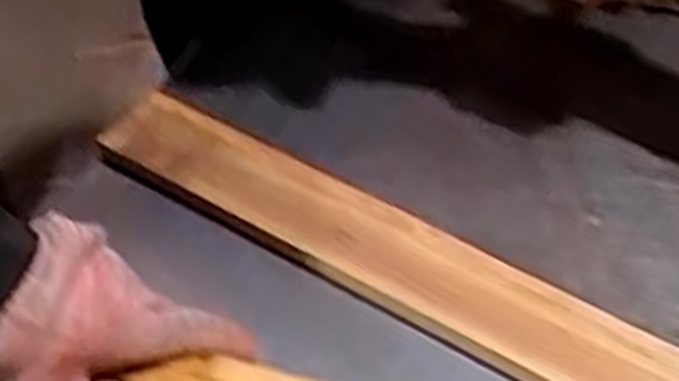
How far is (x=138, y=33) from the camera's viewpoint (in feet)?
6.14

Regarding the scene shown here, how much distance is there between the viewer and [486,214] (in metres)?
0.63

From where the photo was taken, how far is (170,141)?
2.155 ft

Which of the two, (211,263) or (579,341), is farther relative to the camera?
(211,263)

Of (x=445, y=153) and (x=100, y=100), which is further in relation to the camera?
(x=100, y=100)

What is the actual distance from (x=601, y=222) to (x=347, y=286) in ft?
0.53

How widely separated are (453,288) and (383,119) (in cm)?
13.9

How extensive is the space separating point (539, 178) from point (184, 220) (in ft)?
0.73

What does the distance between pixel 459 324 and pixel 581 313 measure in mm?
68

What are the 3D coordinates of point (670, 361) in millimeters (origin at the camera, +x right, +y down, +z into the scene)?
(177, 91, 537)

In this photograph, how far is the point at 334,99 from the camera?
0.69m

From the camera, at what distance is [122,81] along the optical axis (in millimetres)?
1892

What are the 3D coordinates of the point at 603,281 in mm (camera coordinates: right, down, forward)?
(153, 53, 588)

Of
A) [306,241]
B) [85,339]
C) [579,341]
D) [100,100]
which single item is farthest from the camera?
[100,100]

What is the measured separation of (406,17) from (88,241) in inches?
13.91

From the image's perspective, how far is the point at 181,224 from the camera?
0.64 m

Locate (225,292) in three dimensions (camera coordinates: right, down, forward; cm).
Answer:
(-7.0, 6.3, 62.7)

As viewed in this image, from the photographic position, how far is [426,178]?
652 mm

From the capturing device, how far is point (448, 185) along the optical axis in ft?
2.12

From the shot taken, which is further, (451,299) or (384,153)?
(384,153)

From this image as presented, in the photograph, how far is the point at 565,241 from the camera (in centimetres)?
61.6

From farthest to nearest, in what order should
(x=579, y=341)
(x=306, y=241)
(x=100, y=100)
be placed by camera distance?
(x=100, y=100)
(x=306, y=241)
(x=579, y=341)

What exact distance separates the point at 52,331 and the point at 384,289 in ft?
0.66
